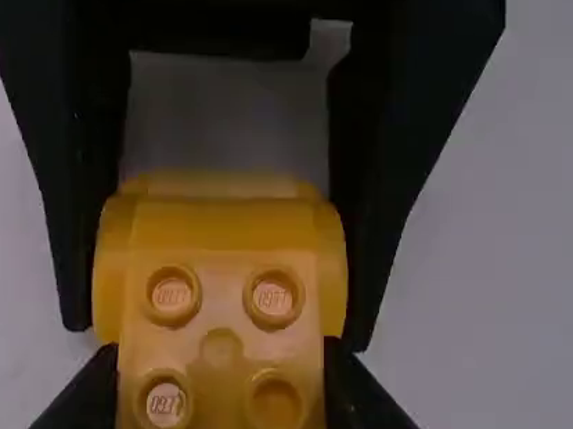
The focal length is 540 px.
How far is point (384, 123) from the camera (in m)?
0.099
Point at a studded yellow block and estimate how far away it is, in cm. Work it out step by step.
Pixel: (222, 269)
Edges: (100, 337), (321, 337)
Apparent size = 321 - 100 = 221 px
Physical size ≈ 3.8 cm
Depth = focal length × physical size / apparent size = 540 × 3.8 / 221 = 9.3 cm
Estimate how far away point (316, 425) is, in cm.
7.8
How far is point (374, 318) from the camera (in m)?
0.116
